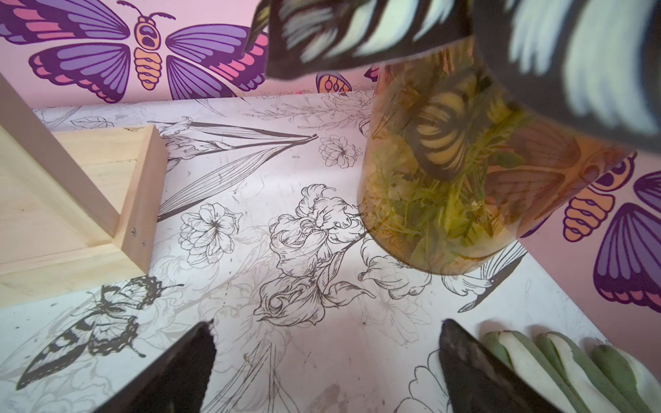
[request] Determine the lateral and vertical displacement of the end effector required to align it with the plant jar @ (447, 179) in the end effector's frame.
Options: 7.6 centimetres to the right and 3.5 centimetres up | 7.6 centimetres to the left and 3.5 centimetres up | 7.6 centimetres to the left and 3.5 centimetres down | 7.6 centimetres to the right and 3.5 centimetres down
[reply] 7.6 centimetres to the right and 3.5 centimetres up
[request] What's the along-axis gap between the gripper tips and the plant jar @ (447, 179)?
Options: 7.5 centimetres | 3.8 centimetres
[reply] 7.5 centimetres
